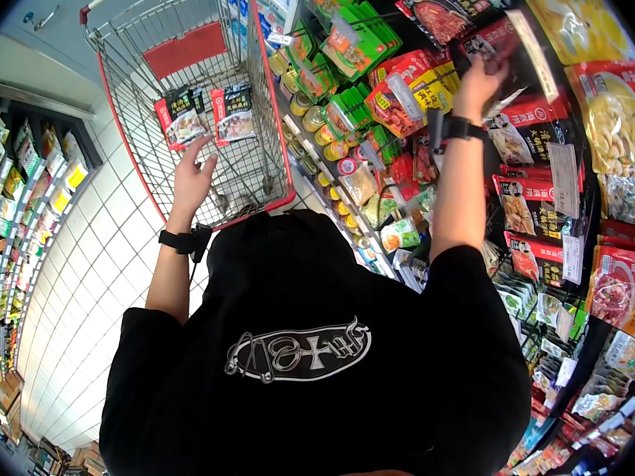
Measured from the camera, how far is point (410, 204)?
1.080m

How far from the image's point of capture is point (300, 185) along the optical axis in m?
1.454

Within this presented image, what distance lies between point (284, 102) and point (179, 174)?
0.714m

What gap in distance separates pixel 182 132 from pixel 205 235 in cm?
57.3

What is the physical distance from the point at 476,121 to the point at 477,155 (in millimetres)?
56

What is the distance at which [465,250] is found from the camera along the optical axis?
12.30 inches

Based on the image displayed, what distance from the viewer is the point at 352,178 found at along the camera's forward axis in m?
1.021

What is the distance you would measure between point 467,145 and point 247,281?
377 mm

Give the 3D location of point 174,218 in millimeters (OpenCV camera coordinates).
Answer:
(-234, -31, 352)

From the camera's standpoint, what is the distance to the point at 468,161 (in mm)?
308

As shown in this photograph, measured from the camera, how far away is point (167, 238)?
0.343 metres

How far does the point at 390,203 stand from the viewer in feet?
3.393

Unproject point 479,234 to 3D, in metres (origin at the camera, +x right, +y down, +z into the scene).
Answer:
(0.247, -0.005, 0.316)

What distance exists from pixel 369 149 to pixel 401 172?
0.534ft

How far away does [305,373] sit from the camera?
0.622 ft

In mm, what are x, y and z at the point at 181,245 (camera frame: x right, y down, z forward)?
(-221, 12, 356)

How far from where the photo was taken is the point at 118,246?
1181mm
